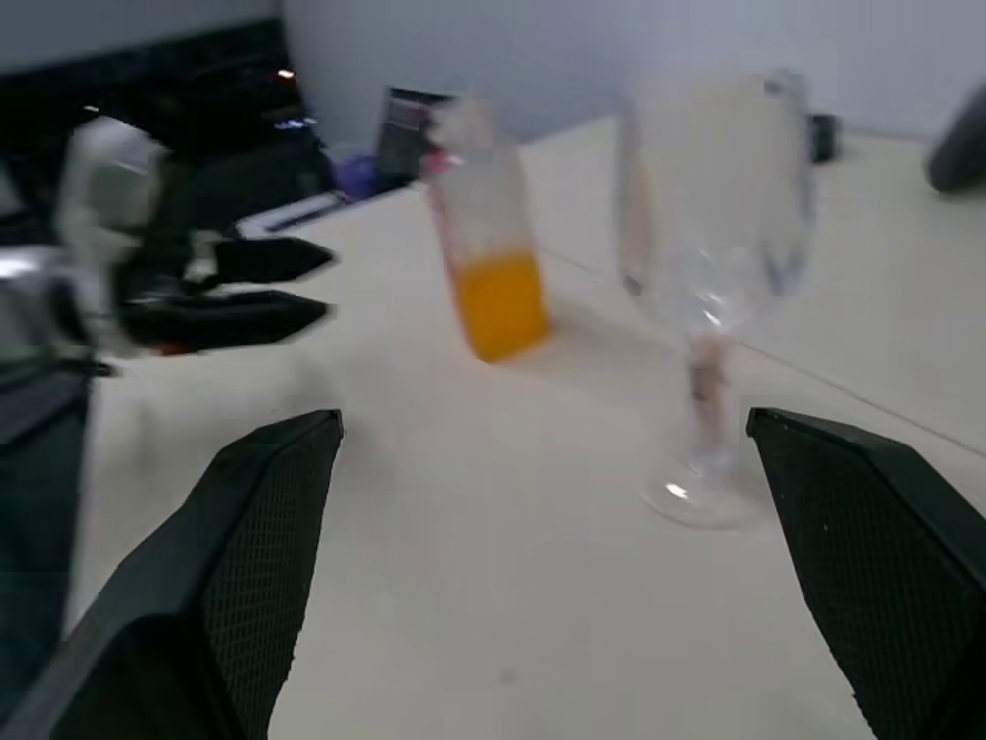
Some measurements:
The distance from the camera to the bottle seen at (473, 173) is 36.3 cm.
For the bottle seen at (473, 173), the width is 5.6 cm.
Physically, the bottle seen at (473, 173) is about 15.8 cm in length.
